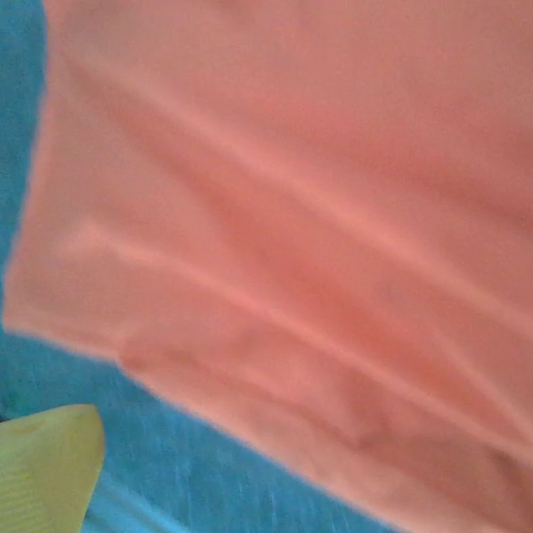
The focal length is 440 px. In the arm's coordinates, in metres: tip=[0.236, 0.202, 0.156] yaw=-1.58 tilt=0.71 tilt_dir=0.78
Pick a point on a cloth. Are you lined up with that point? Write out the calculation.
Cloth: pixel (348, 222)
Where the gripper would land if it went straight down: (467, 339)
Offset right in the image ≈ -0.065 m
Offset up in the image ≈ 0.060 m
Image right, in the arm's axes = (cos(yaw), sin(yaw)) = (cos(-1.58), sin(-1.58)) = (-0.009, -1.000)
Image up, in the arm's axes = (-sin(yaw), cos(yaw)) = (1.000, -0.009)
Move = offset right * image right + offset up * image up = -0.065 * (-0.009, -1.000) + 0.060 * (1.000, -0.009) = (0.061, 0.064) m
Goal = tip + move = (0.236, 0.202) + (0.061, 0.064) = (0.297, 0.266) m
Length of the move = sqrt(0.061^2 + 0.064^2) = 0.088 m
Lined up (within 0.02 m)? 0.088 >= 0.02, so no
